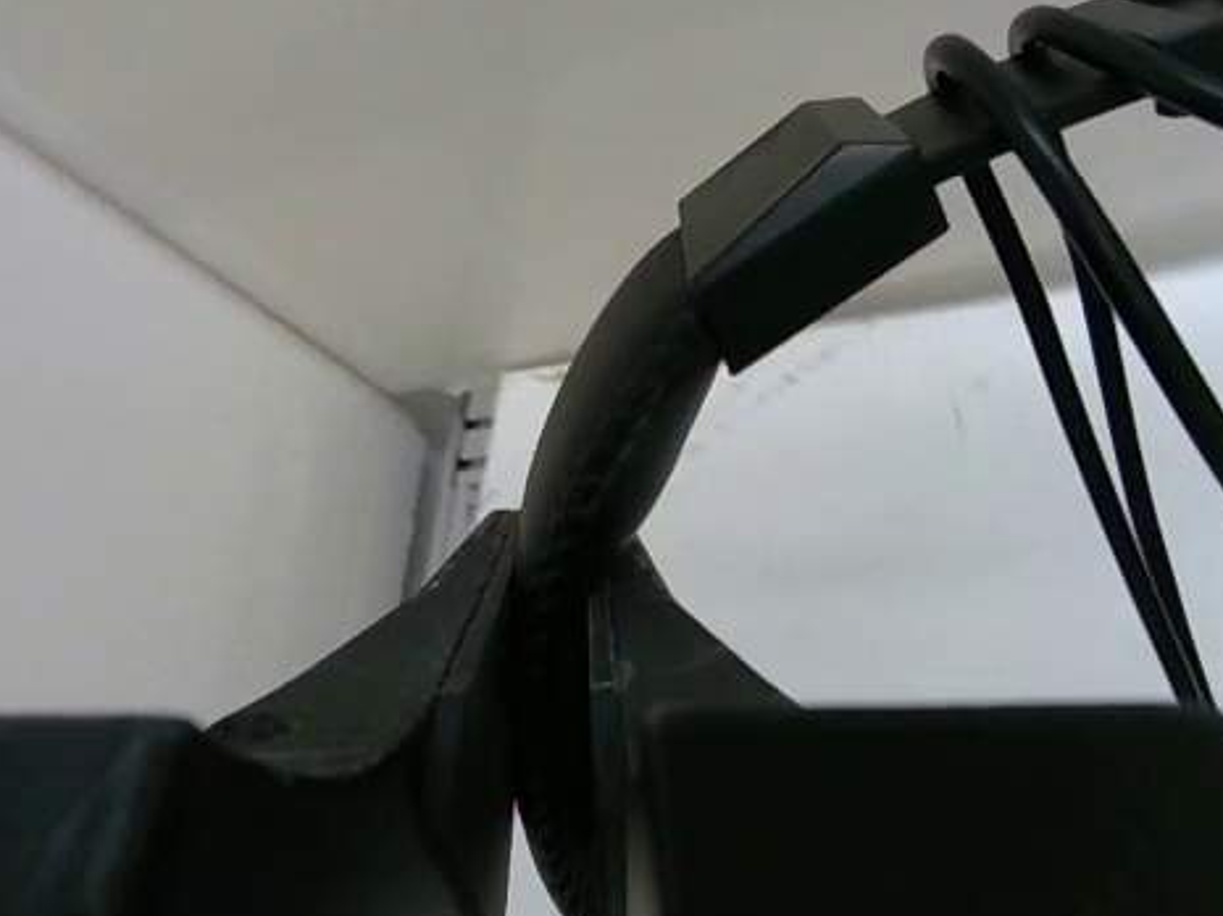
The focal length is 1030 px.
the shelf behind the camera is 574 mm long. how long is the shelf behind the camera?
574 mm
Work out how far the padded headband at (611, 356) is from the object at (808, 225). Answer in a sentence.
Measured in 3D, the distance from the padded headband at (611, 356) to the object at (808, 225) is 2.5 centimetres.
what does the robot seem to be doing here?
gripping a curved black padded band
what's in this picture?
dark gripper jaws are around a curved, padded black band with an angular black piece and thin black cables at its upper end, in front of pale walls.
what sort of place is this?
a corner with plain whitish walls
